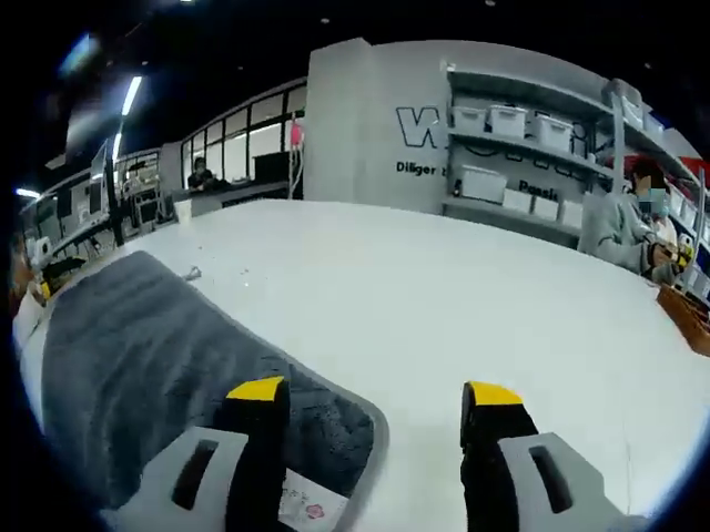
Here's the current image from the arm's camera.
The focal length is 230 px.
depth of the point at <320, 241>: 455 millimetres
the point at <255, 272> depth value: 320 millimetres
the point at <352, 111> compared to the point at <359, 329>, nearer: The point at <359, 329>
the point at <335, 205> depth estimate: 828 millimetres
